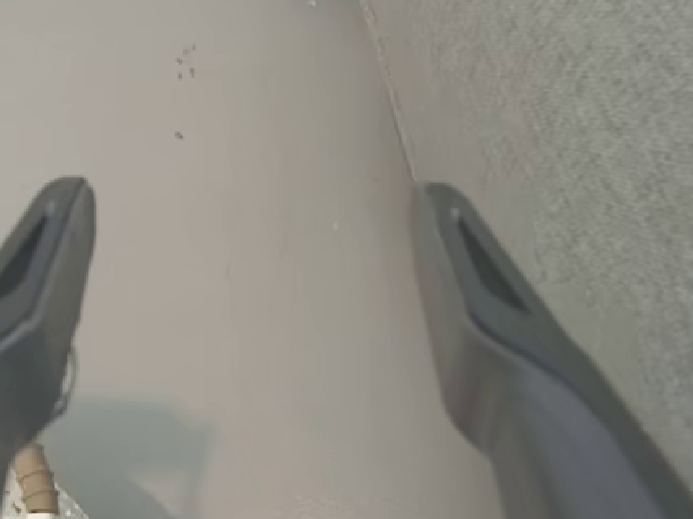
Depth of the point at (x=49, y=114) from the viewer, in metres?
Looks like 0.514 metres.
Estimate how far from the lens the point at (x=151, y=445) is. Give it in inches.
About 16.3 inches from the camera.
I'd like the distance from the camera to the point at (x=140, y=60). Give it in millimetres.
About 528 millimetres.
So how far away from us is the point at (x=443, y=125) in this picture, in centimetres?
It's about 23.8 centimetres away.
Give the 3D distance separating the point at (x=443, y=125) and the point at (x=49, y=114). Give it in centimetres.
About 36.3 centimetres apart.
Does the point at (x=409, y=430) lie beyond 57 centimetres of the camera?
No
